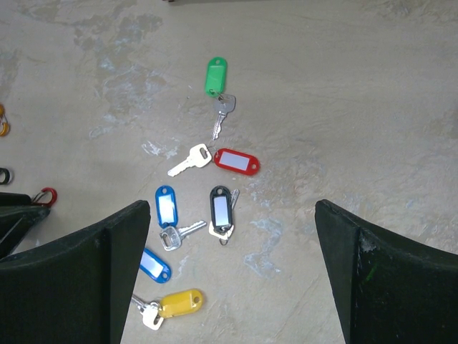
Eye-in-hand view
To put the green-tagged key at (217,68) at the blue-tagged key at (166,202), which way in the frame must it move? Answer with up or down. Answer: down
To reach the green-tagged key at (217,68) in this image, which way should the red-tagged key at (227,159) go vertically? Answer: up
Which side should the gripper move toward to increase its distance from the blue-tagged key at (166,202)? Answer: right
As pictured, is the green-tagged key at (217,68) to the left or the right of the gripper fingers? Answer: left
